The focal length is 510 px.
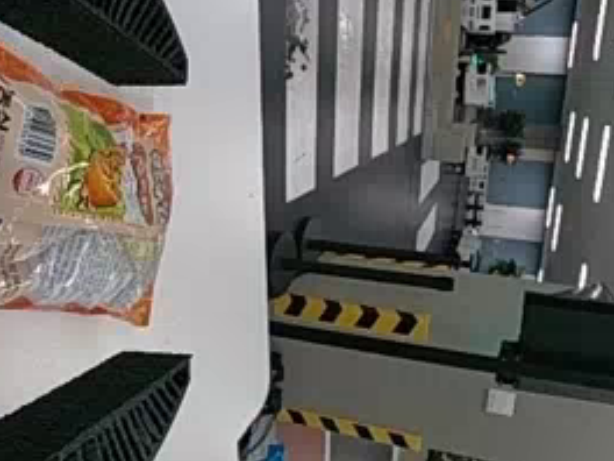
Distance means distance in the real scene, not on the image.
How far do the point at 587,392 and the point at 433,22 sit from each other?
564.0 cm

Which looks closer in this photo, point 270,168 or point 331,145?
point 270,168

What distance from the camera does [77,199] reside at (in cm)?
30.5

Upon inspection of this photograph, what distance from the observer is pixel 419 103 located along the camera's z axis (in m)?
5.90

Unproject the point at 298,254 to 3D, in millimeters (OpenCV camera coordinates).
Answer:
(-35, 135, 2861)

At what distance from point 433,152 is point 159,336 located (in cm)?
636.2

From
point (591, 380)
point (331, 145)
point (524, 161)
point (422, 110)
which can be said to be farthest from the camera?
point (524, 161)

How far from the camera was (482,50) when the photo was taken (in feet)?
29.68

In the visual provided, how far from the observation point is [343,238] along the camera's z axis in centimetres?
368.4

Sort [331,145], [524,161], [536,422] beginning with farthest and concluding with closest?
[524,161]
[331,145]
[536,422]

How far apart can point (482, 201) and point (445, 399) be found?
10895mm

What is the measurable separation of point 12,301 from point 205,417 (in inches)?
14.29

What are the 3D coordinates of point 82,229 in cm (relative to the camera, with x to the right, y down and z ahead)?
(-13.0, -0.1, 31.6)

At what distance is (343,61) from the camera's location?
125.19 inches

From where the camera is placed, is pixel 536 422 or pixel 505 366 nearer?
pixel 505 366

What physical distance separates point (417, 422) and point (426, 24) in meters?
4.72

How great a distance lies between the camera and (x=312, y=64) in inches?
107.25

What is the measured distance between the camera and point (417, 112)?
5864 millimetres

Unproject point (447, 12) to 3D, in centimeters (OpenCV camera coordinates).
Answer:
(192.6, -298.7, 663.8)

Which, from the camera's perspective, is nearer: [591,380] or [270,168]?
[591,380]

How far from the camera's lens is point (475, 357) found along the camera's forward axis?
150.7 centimetres

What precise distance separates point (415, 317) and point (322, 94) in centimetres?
138.1

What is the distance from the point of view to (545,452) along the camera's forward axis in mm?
2284
